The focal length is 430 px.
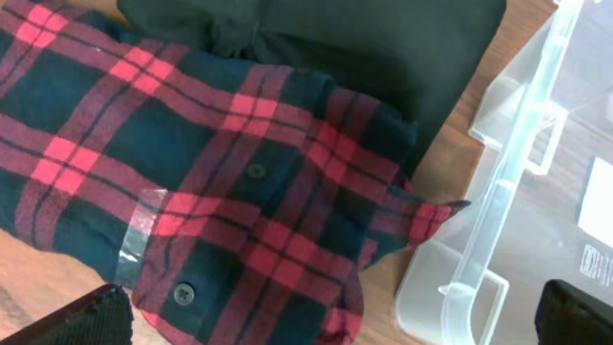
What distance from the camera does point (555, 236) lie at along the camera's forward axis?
341mm

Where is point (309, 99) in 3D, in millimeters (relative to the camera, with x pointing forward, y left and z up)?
(266, -2, 46)

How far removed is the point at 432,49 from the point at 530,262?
0.18 metres

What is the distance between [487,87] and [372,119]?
0.590ft

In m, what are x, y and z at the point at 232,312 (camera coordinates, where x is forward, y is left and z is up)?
(0.228, 0.038, -0.073)

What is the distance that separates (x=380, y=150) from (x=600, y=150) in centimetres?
24.7

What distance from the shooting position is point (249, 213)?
0.24 metres

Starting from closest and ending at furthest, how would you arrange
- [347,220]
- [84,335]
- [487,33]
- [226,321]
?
[84,335] → [226,321] → [347,220] → [487,33]

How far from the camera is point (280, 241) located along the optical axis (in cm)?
23.3

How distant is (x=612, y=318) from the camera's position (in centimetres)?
7.2

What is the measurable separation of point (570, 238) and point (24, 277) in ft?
1.32

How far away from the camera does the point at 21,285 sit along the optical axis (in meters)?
0.28

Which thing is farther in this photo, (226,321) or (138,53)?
(138,53)

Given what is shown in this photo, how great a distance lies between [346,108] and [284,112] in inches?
1.55

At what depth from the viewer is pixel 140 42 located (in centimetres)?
28.4

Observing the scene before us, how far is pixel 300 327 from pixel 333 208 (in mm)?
67

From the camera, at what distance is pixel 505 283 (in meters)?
0.33

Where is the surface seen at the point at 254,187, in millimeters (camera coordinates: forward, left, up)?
(248, 29, -9)

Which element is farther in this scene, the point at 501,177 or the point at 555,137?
the point at 555,137

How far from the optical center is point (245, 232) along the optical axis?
23.4 centimetres

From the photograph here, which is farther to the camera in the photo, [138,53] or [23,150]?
[138,53]

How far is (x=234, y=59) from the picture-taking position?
29.1 centimetres

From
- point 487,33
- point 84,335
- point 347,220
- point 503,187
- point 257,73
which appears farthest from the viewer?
point 487,33
